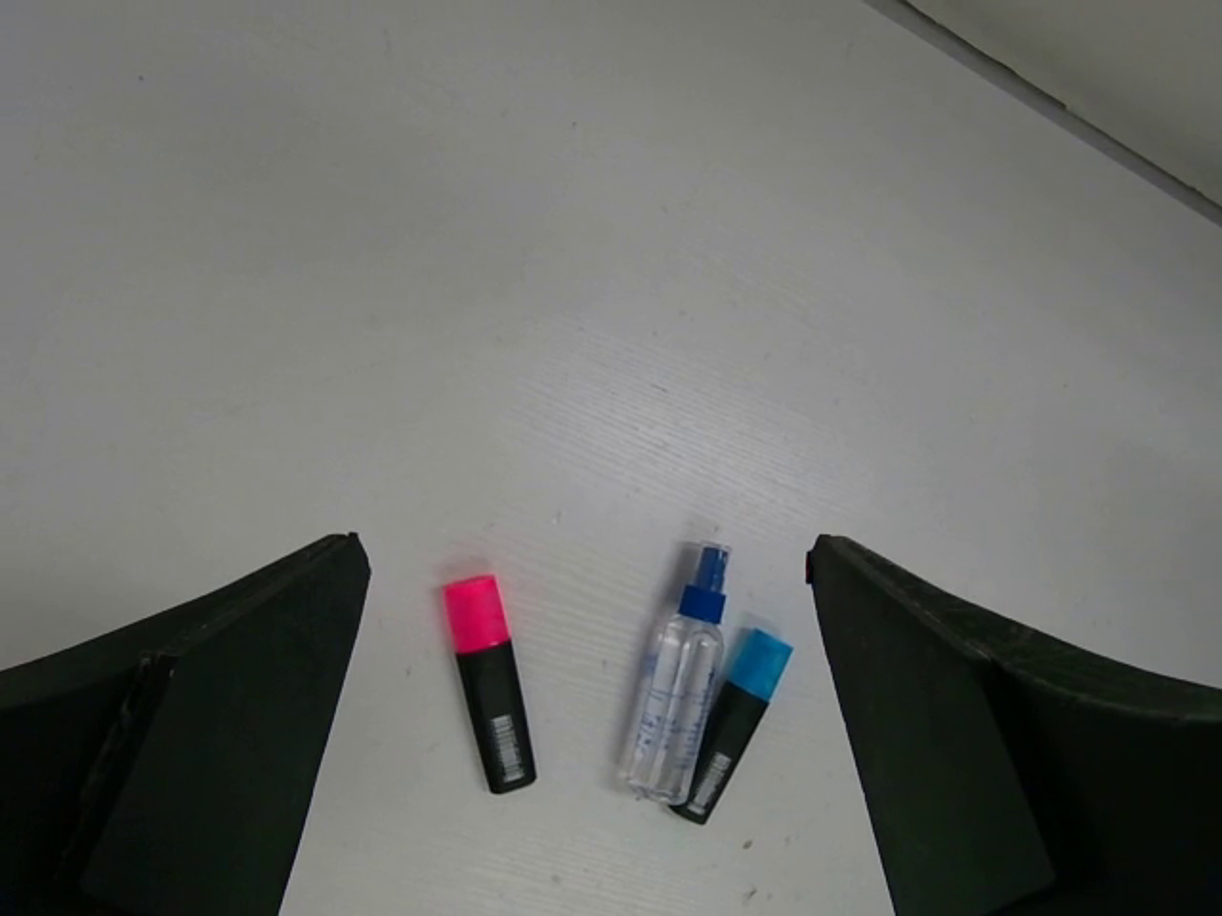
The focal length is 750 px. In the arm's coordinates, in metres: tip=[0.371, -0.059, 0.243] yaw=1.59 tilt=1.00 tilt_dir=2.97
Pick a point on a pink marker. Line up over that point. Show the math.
Pink marker: pixel (489, 682)
Spot straight below the gripper: (469, 538)
Gap right in the image ≈ 0.010 m
Gap up in the image ≈ -0.069 m
Image right, in the arm's axes = (cos(yaw), sin(yaw)) = (cos(1.59), sin(1.59)) = (-0.019, 1.000)
Image up, in the arm's axes = (-sin(yaw), cos(yaw)) = (-1.000, -0.019)
Move = gap right × image right + gap up × image up = 0.010 × (-0.019, 1.000) + (-0.069) × (-1.000, -0.019) = (0.069, 0.011) m
Goal = tip + move = (0.371, -0.059) + (0.069, 0.011) = (0.440, -0.048) m
Distance to move = √(0.069² + 0.011²) = 0.070 m
Lined up before moving (within 0.02 m)? 0.070 ≥ 0.02, so no
